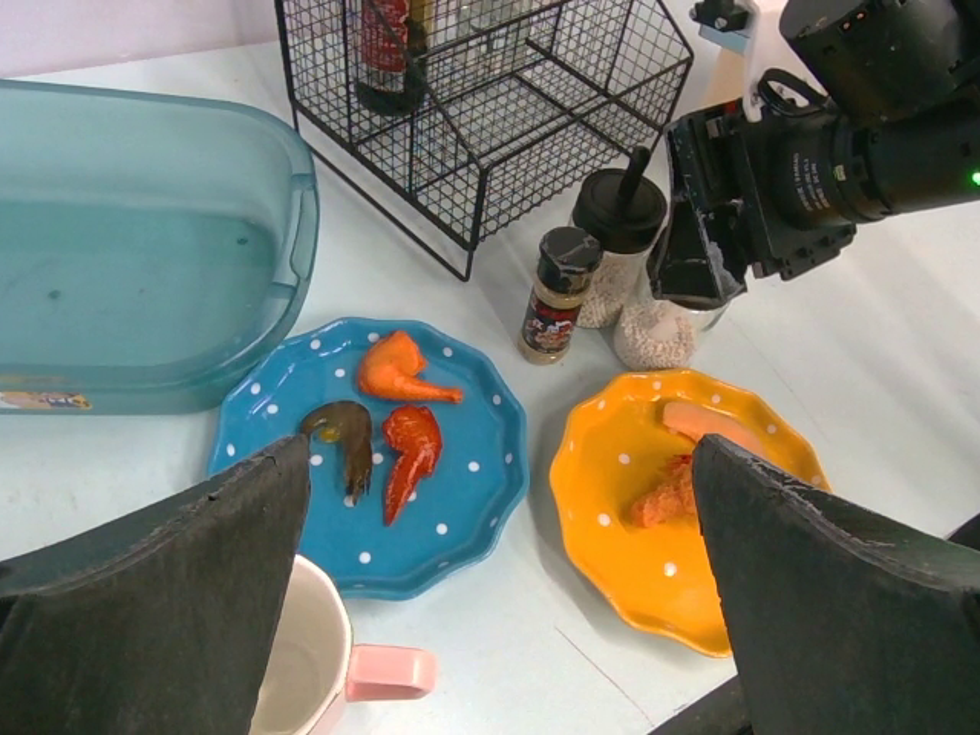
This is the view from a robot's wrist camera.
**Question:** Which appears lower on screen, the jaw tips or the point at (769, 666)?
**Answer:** the point at (769, 666)

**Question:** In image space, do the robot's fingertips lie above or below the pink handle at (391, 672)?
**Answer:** above

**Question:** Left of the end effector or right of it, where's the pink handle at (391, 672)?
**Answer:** left

